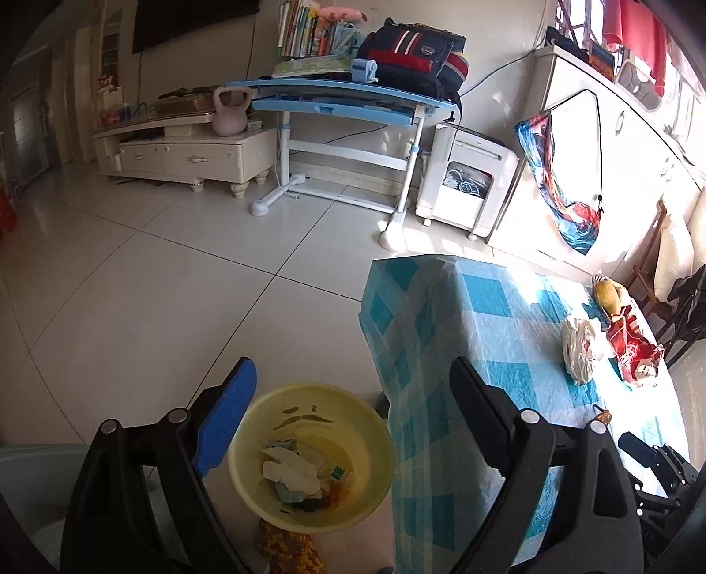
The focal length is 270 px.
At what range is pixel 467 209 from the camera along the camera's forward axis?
1.096 metres

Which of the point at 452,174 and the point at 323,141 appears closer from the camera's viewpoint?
the point at 452,174

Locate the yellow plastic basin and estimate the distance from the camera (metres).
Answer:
(379, 435), 0.351 metres

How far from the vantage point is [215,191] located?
1253mm

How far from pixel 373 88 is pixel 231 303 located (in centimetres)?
75.8

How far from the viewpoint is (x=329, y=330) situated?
75.6 centimetres

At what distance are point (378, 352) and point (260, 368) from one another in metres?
0.327

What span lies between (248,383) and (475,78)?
4.528 ft

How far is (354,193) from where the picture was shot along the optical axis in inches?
53.19

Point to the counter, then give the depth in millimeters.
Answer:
(441, 336), 273 millimeters

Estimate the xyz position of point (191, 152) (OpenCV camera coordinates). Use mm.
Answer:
(-797, -671, 1067)

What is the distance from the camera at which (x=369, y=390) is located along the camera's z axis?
64.1cm

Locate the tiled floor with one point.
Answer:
(154, 283)

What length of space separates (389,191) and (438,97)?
0.709 meters

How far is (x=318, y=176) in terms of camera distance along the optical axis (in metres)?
1.430

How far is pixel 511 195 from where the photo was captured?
98.0 centimetres

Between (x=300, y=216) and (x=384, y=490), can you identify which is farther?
(x=300, y=216)

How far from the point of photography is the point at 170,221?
104.0 centimetres

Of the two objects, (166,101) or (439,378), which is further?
(166,101)

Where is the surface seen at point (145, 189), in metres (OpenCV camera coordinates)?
(-1.283, -0.609, 1.259)
